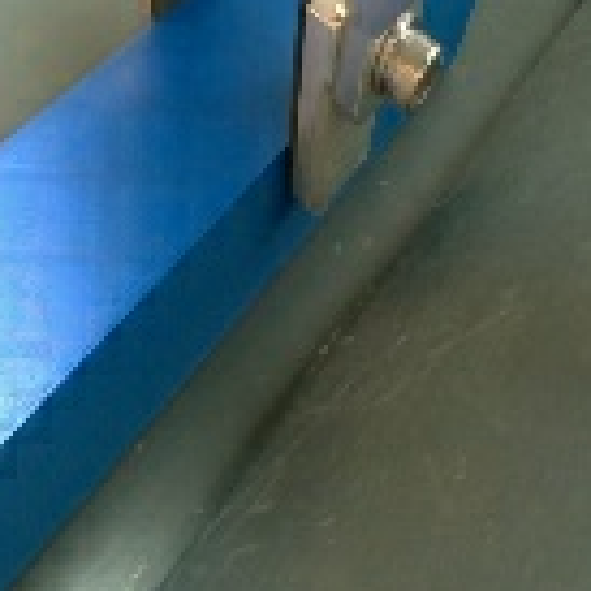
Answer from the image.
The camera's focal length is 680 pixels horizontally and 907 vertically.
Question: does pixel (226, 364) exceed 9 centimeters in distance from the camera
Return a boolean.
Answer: True

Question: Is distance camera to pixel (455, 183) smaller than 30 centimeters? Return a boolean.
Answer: True

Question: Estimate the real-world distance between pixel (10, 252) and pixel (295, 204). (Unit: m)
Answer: Just about 0.059 meters.

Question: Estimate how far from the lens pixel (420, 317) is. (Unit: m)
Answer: Maybe 0.140 meters.

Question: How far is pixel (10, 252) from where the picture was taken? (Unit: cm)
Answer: That's 10.7 centimeters.

